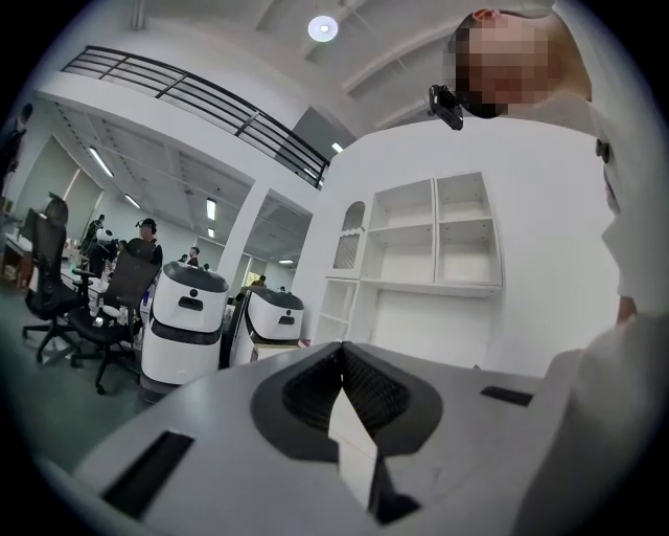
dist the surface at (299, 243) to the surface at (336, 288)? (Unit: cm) roughly 346 cm
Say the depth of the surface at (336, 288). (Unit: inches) Roughly 44 in from the viewpoint.
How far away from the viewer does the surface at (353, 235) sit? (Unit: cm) That's 105 cm.
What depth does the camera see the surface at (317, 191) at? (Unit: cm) Maybe 243 cm.
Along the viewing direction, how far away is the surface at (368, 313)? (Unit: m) Depth: 0.97 m.
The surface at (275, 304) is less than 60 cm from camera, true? no
